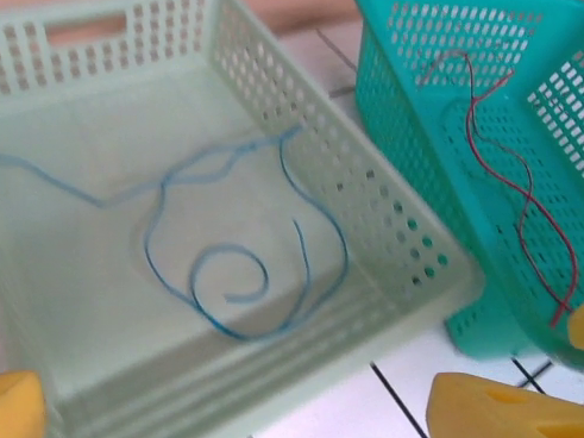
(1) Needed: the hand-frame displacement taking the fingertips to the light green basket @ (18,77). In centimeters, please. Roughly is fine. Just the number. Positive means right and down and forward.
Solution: (-17, -1, +32)
